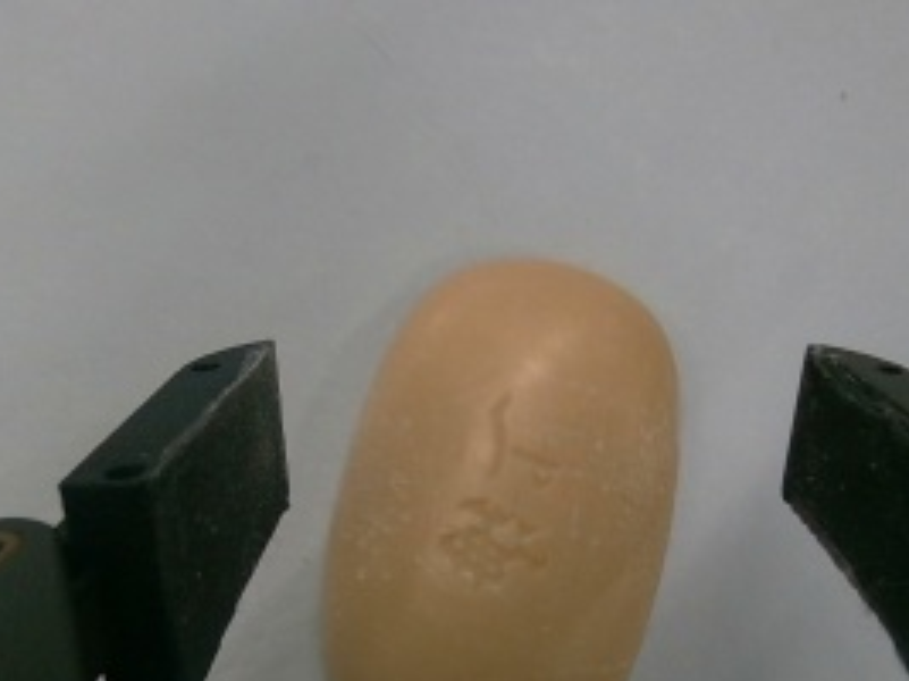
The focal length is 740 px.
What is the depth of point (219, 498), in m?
0.09
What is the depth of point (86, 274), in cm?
15.9
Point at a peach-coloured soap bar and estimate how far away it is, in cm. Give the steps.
Location: (508, 488)
Opposite edges: (346, 482), (661, 554)
Size in pixels = √((661 - 346)² + (554 - 482)²) = 323 px
Actual size ≈ 5.6 cm
Distance = focal length · actual size / size in pixels = 740 · 5.6 / 323 = 12.8 cm
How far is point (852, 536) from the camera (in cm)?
9.3
